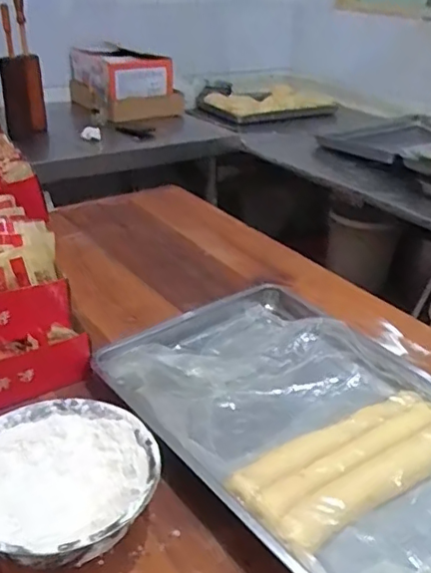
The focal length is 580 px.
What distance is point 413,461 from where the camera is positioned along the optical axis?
2.432 ft

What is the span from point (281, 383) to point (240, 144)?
1246 millimetres

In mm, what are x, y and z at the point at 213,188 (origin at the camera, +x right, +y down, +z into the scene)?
(-10, -370, 2233)

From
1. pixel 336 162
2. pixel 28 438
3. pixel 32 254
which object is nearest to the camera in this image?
pixel 28 438

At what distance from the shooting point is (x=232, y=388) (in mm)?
894

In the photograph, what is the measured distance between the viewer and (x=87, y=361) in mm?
878

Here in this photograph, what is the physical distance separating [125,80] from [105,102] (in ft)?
0.497

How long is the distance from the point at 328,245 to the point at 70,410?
1.920 meters

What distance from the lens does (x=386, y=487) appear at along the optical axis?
2.327 feet

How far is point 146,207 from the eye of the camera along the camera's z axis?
1.436 metres

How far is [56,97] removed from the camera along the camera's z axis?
2.289 m

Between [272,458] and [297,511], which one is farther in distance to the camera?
[272,458]

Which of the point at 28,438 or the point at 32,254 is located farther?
the point at 32,254

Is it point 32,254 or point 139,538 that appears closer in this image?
point 139,538

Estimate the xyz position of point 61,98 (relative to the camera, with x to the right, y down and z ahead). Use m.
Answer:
(-0.618, -0.753, 2.366)

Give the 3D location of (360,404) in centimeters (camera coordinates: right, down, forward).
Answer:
(21.6, 17.6, 86.2)

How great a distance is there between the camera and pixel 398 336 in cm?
106.4

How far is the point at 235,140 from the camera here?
2019 mm

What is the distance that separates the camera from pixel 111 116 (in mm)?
2036

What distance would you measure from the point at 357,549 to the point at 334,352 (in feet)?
1.183

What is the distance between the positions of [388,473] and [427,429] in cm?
9.5

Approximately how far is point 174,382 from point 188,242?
489 millimetres

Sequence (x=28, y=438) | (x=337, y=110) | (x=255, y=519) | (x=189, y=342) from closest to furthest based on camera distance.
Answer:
(x=255, y=519) < (x=28, y=438) < (x=189, y=342) < (x=337, y=110)
